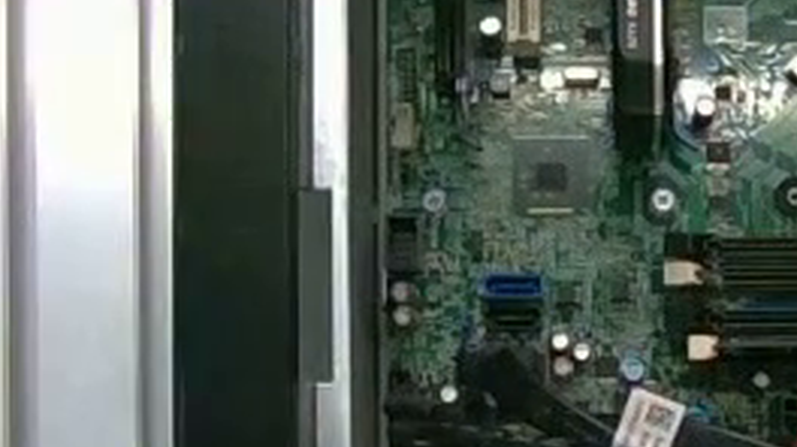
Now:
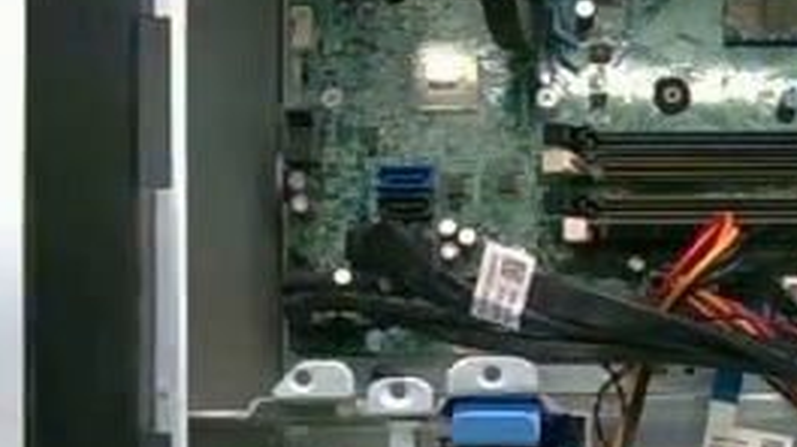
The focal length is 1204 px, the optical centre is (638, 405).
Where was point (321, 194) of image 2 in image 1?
[423, 303]
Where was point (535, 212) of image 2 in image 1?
[651, 322]
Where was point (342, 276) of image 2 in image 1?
[449, 394]
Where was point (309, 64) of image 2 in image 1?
[409, 164]
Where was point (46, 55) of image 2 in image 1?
[198, 237]
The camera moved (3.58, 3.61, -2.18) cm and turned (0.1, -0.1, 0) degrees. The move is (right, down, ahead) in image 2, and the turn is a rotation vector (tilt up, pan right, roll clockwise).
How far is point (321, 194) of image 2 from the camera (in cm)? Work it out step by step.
Same point in image 1: (423, 303)
Lens distortion: small
With the camera's turn undone = (423, 303) rotated by (-0.1, 0.1, 0) degrees = (425, 305)
Shift in y = 305 − 194 = 111 px
Pixels from centre = 305 − 405 = -100 px
Depth = (focal length × move down − pixels from centre × move ahead) ÷ shift = (1204 × 3.61 − (-100) × (-2.18)) ÷ 111 = (4346.44 − 218) ÷ 111 = 4128.44 ÷ 111 = 37.2 cm
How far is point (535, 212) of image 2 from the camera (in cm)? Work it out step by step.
Same point in image 1: (651, 322)
Lens distortion: small
With the camera's turn undone = (651, 322) rotated by (-0.1, 0.1, 0) degrees = (653, 324)
Shift in x = 653 − 535 = 118 px
Pixels from centre = 653 − 638 = 15 px
Depth = (focal length × move right − pixels from centre × move ahead) ÷ shift = (1204 × 3.58 − 15 × (-2.18)) ÷ 118 = (4310.32 − (-32.7)) ÷ 118 = 4343.02 ÷ 118 = 36.8 cm
